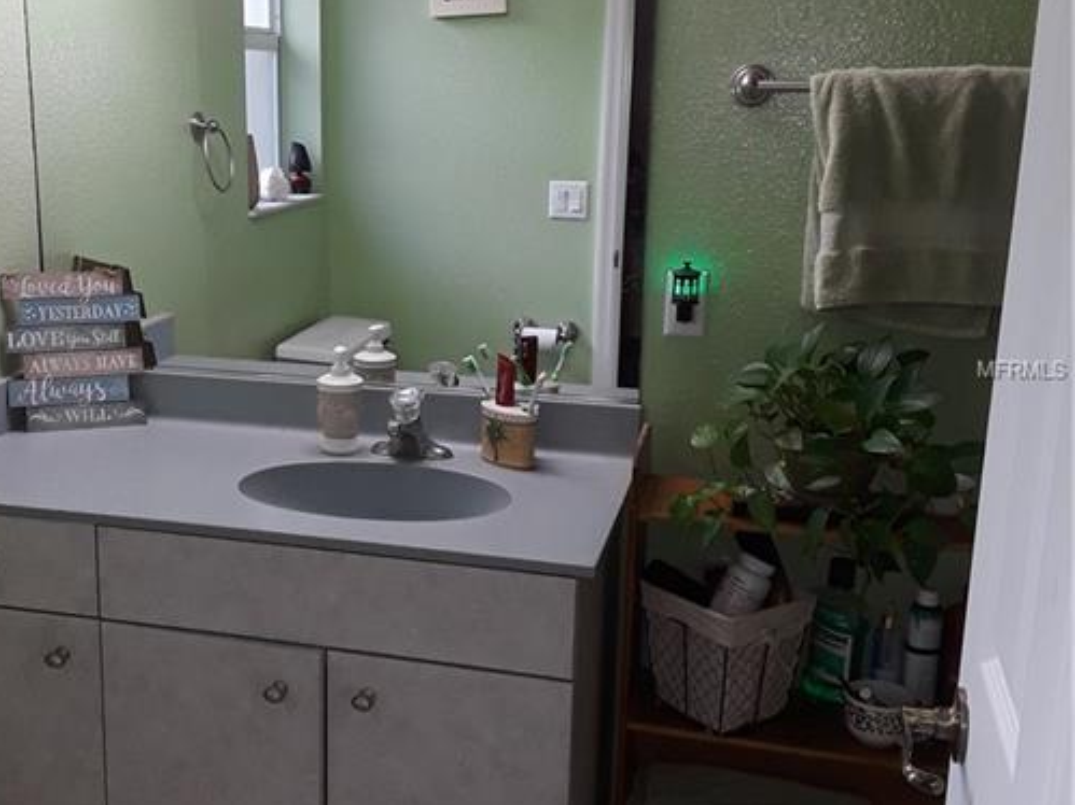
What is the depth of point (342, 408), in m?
2.376
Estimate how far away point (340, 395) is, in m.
2.376
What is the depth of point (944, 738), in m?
1.111
